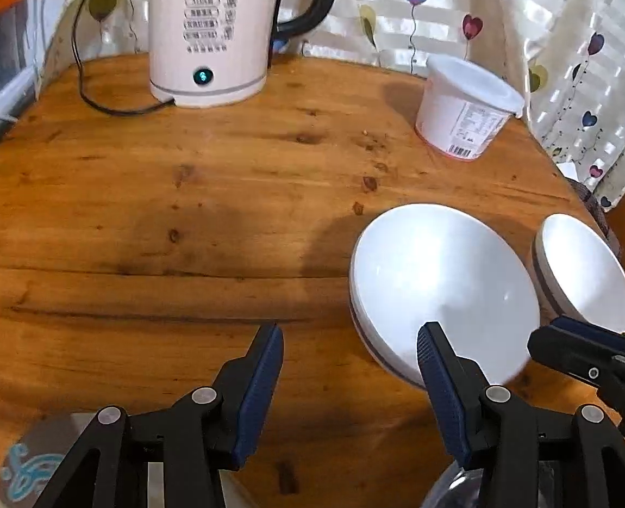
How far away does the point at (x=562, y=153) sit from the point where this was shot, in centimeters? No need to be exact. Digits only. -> 70
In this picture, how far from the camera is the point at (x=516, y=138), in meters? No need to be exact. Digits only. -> 0.42
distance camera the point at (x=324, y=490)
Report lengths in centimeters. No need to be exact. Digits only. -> 14
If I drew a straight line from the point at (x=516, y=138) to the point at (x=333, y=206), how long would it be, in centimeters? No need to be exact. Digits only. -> 36
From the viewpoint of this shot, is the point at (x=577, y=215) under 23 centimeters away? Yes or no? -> No
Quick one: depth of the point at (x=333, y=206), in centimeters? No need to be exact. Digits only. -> 26
